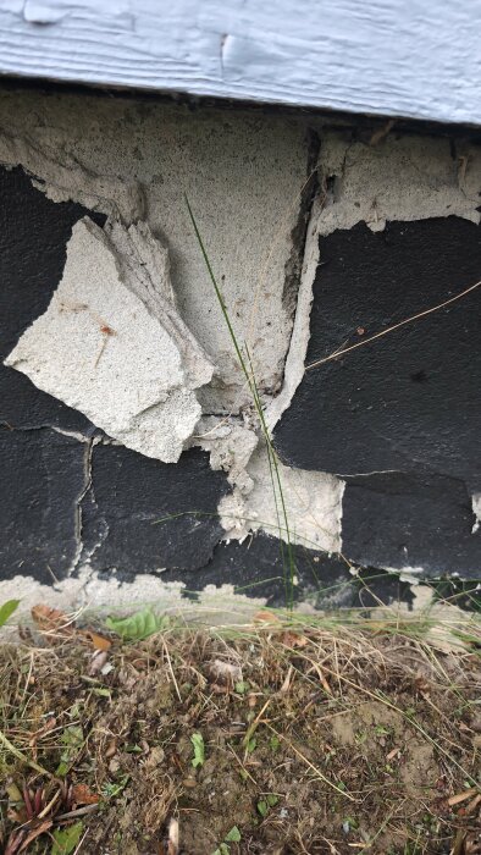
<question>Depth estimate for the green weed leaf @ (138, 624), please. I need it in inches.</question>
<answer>27.2</answer>
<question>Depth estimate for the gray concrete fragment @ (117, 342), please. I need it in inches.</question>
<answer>22.4</answer>
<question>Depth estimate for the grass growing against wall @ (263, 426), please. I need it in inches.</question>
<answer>24.8</answer>
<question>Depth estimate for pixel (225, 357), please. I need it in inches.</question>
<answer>24.2</answer>
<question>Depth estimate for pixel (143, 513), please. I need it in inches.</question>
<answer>26.0</answer>
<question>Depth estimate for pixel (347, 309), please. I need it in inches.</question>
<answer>22.2</answer>
